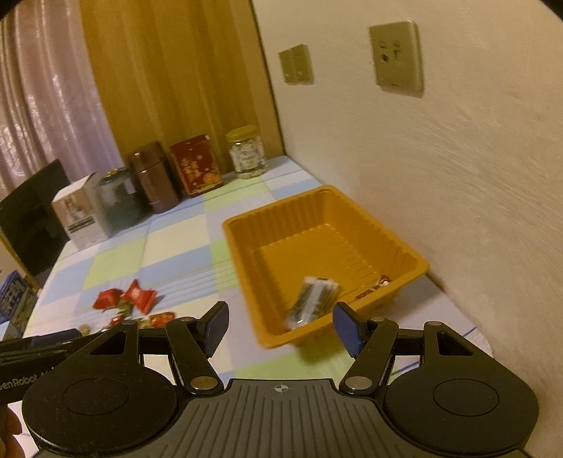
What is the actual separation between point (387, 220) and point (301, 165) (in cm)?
40.1

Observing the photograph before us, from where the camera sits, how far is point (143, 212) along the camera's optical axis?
70.2cm

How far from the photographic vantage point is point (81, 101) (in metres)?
1.082

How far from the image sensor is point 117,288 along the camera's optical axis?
1.572ft

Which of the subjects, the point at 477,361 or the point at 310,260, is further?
the point at 310,260

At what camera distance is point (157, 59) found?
55.3cm

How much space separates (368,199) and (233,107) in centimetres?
51.7

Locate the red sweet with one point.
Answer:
(382, 282)

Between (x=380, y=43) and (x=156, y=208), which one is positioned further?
(x=156, y=208)

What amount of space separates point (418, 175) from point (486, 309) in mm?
189

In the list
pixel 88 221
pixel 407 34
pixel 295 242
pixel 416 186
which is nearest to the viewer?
pixel 407 34

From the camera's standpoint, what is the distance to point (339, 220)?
1.487ft

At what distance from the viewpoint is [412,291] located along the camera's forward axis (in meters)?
0.325

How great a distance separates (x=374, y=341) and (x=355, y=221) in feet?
1.119

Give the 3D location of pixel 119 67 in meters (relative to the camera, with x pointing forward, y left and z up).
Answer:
(0.523, 0.457, 0.503)

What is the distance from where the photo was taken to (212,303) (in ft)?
1.297

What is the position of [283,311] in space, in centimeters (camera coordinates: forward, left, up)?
(35.1, -0.5, -9.1)

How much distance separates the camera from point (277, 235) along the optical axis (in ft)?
1.559
